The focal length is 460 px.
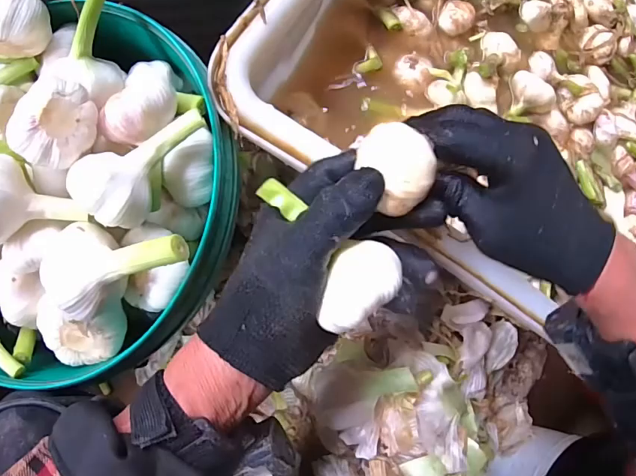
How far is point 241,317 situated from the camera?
0.693 ft

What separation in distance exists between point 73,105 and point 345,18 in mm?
301

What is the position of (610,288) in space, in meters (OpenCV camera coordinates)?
(0.156, 0.024, 0.211)

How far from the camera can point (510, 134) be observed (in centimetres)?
21.7

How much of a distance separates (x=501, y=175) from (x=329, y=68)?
0.896ft

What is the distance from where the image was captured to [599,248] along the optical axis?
213 millimetres

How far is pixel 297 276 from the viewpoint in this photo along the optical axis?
207 millimetres

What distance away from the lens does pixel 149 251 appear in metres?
0.25

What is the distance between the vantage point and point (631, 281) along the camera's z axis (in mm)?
209

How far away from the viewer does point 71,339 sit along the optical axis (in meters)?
0.30

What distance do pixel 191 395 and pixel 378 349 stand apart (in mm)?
260

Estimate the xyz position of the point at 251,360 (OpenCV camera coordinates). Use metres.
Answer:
(-0.032, 0.058, 0.214)

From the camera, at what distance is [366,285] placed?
0.722ft

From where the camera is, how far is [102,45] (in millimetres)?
324

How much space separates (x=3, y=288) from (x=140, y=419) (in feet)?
0.59

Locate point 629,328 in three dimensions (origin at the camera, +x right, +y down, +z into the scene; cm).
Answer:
(17.3, 4.7, 21.0)
